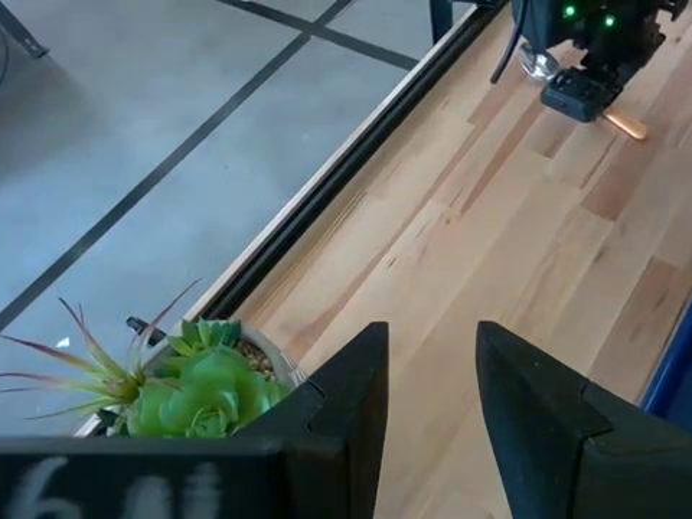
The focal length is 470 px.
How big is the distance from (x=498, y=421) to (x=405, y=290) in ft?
1.250

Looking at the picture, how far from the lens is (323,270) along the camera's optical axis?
1.648ft

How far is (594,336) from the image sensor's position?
15.61 inches

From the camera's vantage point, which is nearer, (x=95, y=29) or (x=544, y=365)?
(x=544, y=365)

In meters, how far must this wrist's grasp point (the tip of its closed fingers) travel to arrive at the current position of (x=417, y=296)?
0.357

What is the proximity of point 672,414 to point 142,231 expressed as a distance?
1.792m

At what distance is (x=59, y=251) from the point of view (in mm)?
1867

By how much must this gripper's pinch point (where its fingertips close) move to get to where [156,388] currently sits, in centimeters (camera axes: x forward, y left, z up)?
(19.1, 13.7, -5.9)

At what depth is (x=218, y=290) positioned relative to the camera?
505 millimetres

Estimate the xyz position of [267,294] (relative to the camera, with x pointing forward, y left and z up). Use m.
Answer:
(0.504, 0.081, -0.037)

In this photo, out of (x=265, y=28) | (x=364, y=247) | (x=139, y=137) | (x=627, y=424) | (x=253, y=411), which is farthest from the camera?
(x=265, y=28)

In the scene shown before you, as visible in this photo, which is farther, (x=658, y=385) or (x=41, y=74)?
(x=41, y=74)

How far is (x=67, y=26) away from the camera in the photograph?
8.812 feet

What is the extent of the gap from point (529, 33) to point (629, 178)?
0.198 meters

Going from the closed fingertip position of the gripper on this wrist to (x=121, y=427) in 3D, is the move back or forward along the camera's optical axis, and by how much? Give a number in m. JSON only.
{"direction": "forward", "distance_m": 0.180}

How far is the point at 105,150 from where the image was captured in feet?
6.887

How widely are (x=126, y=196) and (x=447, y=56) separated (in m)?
1.652

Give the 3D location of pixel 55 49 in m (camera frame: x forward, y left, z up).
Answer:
(2.594, 1.503, 1.094)

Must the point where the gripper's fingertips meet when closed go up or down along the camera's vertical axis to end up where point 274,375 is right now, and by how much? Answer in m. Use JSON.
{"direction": "down", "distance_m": 0.059}

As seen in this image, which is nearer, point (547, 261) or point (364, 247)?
point (547, 261)

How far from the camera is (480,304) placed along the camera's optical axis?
43.9 cm

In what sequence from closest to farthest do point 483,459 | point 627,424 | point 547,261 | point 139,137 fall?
point 627,424
point 483,459
point 547,261
point 139,137

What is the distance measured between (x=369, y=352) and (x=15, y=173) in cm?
254.3

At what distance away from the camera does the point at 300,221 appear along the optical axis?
529 mm

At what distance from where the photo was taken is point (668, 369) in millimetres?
352

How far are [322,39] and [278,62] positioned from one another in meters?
0.223

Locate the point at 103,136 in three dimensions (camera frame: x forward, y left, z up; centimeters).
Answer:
(214.9, 105.1, 53.7)
